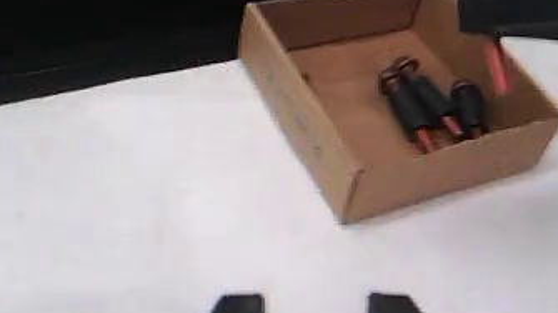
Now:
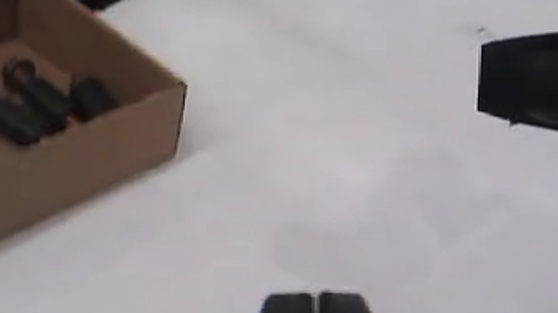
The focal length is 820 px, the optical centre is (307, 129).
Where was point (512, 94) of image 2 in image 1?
moved
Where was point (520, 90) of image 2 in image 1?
moved
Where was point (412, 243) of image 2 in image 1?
out of view
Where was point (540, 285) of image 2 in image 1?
out of view
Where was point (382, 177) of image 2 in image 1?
out of view
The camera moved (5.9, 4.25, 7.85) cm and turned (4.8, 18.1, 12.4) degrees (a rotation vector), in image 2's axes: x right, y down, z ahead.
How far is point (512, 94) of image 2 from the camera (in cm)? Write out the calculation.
Same point in image 1: it moved, so can't triangulate
Estimated depth ≈ 24.6 cm
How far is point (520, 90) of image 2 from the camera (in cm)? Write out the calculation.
Same point in image 1: it moved, so can't triangulate
Estimated depth ≈ 24.5 cm
